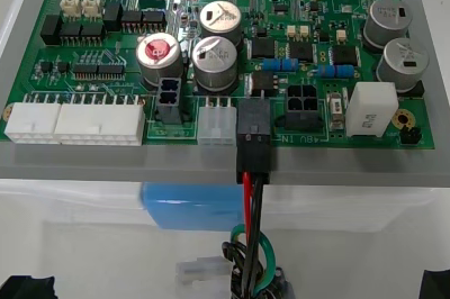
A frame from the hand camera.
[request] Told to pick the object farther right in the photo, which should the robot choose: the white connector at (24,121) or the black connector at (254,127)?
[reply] the black connector
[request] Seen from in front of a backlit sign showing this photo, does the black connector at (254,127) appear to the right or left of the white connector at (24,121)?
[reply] right
